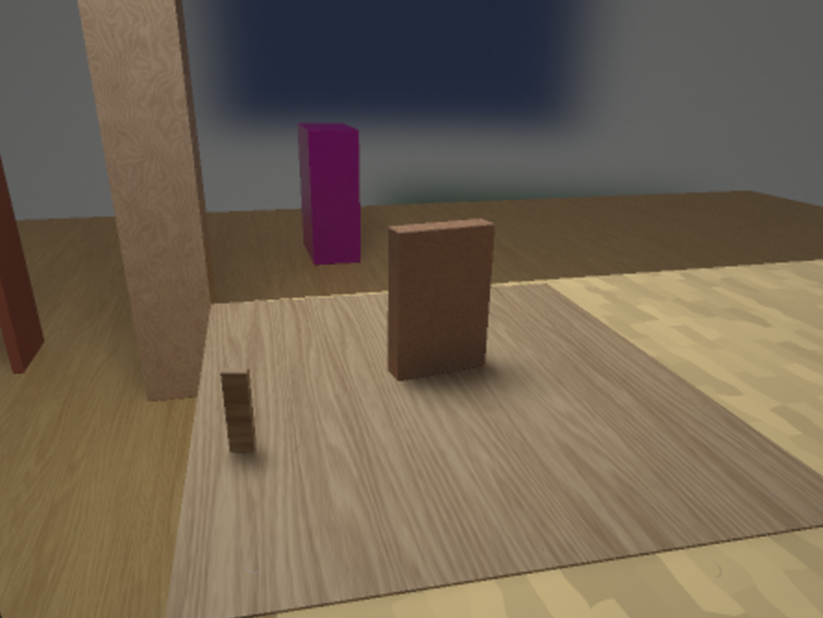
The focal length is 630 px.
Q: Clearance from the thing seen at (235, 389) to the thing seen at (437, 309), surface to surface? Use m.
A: 0.144
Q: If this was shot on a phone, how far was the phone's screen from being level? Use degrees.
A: 70
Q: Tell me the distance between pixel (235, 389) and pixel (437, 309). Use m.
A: 0.189
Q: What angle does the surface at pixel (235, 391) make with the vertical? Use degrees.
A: 0
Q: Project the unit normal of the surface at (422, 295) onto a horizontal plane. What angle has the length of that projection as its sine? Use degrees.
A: 90
